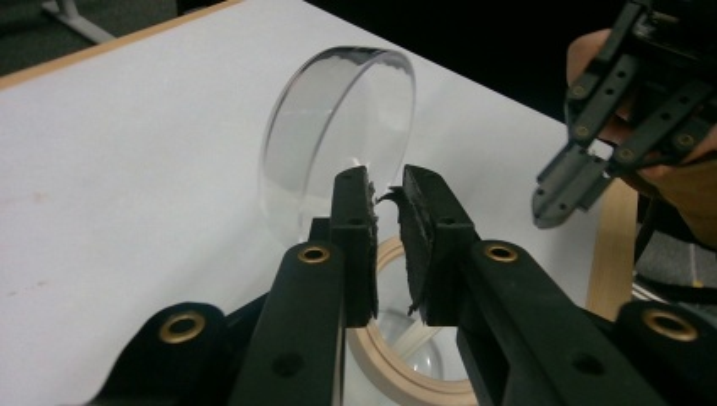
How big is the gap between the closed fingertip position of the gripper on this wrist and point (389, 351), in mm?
67

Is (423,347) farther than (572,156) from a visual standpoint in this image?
Yes

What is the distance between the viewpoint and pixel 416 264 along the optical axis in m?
0.093

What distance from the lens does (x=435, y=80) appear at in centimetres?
47.5

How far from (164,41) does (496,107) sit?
40.0 centimetres

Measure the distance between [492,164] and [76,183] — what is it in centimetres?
37.0

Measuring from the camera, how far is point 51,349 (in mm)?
201

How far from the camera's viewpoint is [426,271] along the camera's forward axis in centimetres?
8.5

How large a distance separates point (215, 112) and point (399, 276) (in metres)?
0.233

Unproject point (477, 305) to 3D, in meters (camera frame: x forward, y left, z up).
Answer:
(0.073, -0.024, -0.020)

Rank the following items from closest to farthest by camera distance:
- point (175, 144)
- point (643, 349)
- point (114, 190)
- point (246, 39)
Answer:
1. point (643, 349)
2. point (114, 190)
3. point (175, 144)
4. point (246, 39)

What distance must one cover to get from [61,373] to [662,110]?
33.0 centimetres

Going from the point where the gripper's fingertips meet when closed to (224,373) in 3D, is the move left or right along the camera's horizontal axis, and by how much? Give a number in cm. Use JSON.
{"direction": "left", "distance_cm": 3.1}

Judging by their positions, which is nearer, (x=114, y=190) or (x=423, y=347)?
(x=423, y=347)

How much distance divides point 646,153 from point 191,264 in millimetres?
269

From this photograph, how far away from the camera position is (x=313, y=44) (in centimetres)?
47.6

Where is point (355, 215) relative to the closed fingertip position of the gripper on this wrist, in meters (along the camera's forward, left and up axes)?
(-0.026, 0.011, -0.001)

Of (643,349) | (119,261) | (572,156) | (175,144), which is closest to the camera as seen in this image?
(643,349)

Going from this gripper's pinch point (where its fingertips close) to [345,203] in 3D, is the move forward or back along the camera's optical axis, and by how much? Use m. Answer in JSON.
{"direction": "back", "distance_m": 0.020}

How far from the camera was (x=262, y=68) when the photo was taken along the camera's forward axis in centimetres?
41.8

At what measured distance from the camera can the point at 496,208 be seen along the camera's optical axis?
0.344 metres

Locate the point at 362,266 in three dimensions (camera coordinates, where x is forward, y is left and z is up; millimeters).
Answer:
(83, -1, -14)

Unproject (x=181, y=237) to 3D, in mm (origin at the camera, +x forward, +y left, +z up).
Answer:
(261, 126, -24)

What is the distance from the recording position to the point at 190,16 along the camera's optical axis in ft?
1.508

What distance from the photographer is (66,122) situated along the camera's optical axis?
12.05 inches

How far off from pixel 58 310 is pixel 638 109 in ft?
1.121

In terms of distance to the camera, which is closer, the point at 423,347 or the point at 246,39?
the point at 423,347
